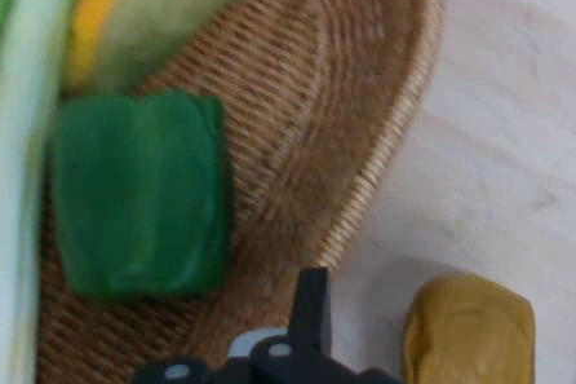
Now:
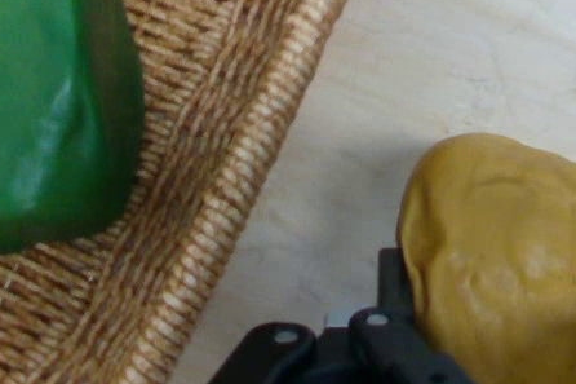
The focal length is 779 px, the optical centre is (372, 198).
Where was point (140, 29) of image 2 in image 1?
[232, 142]
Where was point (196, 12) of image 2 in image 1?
[271, 132]
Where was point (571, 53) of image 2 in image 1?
[533, 177]
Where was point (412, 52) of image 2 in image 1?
[422, 168]
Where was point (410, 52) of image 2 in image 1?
[420, 168]
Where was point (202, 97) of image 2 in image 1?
[273, 196]
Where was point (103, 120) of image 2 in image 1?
[225, 227]
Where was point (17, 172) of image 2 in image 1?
[175, 263]
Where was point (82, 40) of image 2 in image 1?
[217, 177]
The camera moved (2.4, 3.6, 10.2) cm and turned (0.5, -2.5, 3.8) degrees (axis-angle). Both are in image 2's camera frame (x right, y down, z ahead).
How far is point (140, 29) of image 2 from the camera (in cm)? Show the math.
Match in image 1: (232, 142)
Lens distortion: small
Corrected for the turn = (232, 142) rotated by (-0.5, 2.5, -3.8) degrees = (264, 157)
Disparity in y = 157 - 29 = 128 px
Pixels from centre = 157 - 198 = -41 px
Depth = (focal length * move down - pixels from centre * move ahead) / disparity = (779 * 3.6 - (-41) * 10.2) / 128 = (2804.4 - (-418.2)) / 128 = 3222.6 / 128 = 25.2 cm
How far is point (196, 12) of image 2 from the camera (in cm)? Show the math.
Match in image 1: (271, 132)
Lens distortion: small
Corrected for the turn = (271, 132) rotated by (-0.5, 2.5, -3.8) degrees = (302, 145)
Disparity in y = 145 - 12 = 133 px
Pixels from centre = 145 - 198 = -53 px
Depth = (focal length * move down - pixels from centre * move ahead) / disparity = (779 * 3.6 - (-53) * 10.2) / 133 = (2804.4 - (-540.6)) / 133 = 3345 / 133 = 25.2 cm
